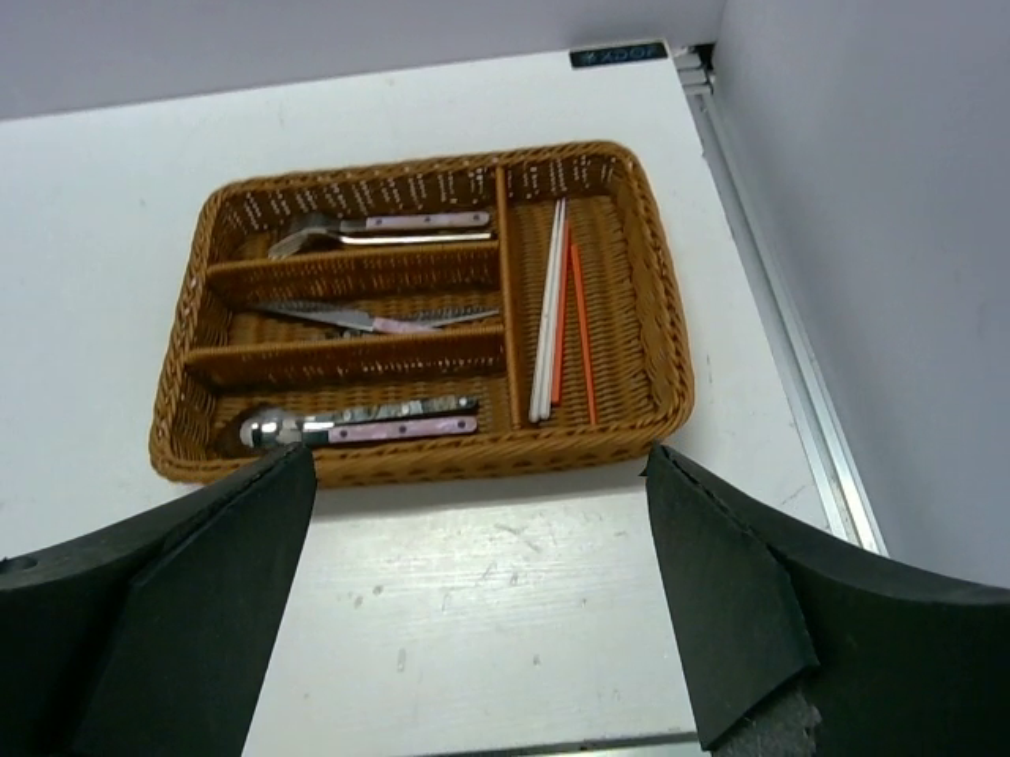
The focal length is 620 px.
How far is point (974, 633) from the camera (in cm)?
4.6
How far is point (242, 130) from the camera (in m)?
0.690
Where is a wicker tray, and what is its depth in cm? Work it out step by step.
Position in the image: (232, 358)
Endpoints: (167, 349), (677, 294)
Apparent size = √((677 − 167)² + (349 − 294)²) = 513 px
Real size ≈ 40.3 cm
Depth = focal length × real size / apparent size = 620 × 40.3 / 513 = 48.7 cm
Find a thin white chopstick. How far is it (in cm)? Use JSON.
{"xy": [553, 251], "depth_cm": 56.4}
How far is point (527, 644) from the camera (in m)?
0.425
